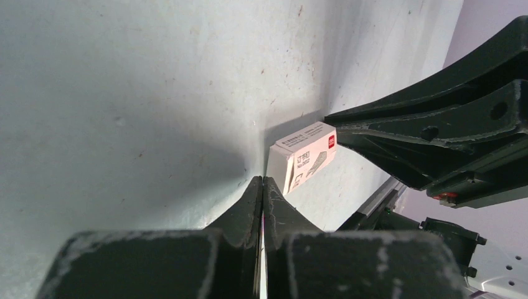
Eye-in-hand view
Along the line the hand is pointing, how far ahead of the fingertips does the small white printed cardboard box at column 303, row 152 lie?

The small white printed cardboard box at column 303, row 152: 19 mm.

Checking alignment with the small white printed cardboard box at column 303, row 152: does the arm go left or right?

The answer is right.

